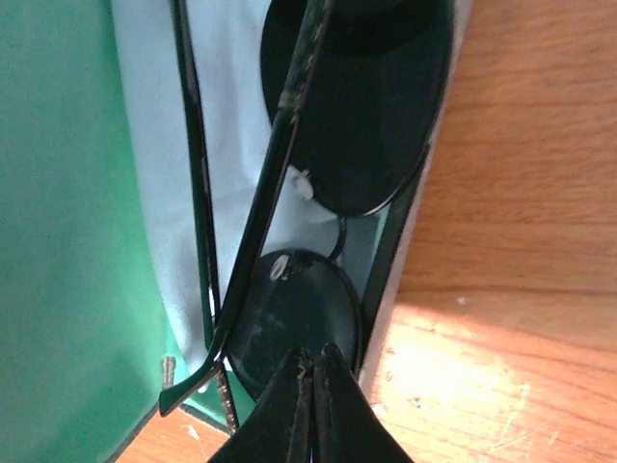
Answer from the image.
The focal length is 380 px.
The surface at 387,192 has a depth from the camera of 9.1 cm.
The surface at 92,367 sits 10.0 cm from the camera.
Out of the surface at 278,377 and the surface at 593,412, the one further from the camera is the surface at 593,412.
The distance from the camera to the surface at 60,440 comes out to 9.5 cm.
